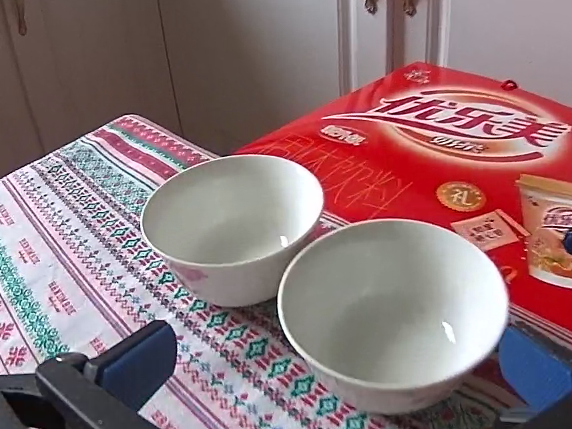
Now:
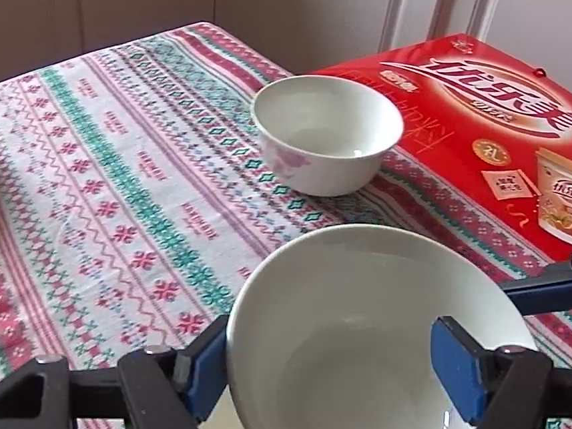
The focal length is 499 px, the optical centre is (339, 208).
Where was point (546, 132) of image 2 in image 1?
[525, 154]
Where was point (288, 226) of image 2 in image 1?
[205, 351]
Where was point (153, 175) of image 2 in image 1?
[63, 309]
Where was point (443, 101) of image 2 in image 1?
[397, 146]
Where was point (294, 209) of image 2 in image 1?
[214, 326]
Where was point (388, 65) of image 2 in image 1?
[330, 119]
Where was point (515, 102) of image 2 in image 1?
[484, 127]
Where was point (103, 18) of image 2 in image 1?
[59, 123]
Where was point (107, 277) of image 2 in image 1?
out of view
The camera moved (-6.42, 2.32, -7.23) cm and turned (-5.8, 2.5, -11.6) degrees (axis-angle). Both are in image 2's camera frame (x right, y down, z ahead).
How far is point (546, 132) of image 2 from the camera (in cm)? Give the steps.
In image 1: (525, 154)
Lens distortion: too large to triangulate
Depth by eye ~ 52.9 cm
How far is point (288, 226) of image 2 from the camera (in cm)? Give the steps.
In image 1: (205, 351)
Lens distortion: too large to triangulate
Depth by eye ~ 34.2 cm
